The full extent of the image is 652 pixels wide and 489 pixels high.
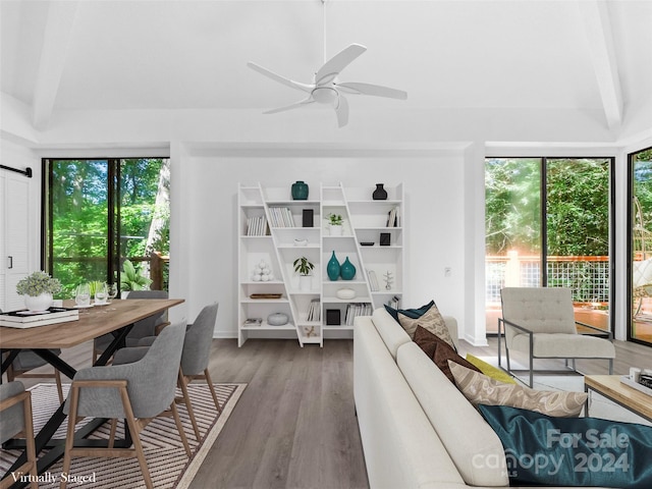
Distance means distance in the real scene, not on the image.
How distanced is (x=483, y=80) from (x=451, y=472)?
452 cm

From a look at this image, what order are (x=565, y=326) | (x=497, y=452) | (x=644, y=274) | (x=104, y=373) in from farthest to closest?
(x=644, y=274) → (x=565, y=326) → (x=104, y=373) → (x=497, y=452)

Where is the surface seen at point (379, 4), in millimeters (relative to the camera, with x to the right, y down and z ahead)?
(501, -2245, 3602)

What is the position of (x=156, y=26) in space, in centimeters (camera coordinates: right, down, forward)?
(-171, -219, 387)

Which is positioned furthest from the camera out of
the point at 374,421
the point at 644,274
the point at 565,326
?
the point at 644,274

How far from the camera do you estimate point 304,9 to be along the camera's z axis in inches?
142

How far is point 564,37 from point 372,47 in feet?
6.36

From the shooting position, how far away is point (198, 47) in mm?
4055

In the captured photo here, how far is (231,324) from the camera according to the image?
524 centimetres

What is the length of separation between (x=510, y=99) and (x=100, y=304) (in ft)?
15.8

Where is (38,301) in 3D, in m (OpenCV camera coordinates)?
(-1.78, 0.35, 2.38)

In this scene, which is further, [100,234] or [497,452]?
[100,234]

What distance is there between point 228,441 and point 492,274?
4.19 meters

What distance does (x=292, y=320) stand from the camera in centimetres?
514

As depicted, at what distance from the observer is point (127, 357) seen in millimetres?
2414

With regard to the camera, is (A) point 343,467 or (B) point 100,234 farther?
(B) point 100,234

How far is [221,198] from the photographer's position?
5.23m

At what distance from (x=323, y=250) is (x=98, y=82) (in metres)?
3.34

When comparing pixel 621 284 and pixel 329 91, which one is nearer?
pixel 329 91

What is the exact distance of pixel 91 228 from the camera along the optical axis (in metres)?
5.44

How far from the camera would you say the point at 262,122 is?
15.6ft

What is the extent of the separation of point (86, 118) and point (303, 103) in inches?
129

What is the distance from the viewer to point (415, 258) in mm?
5258
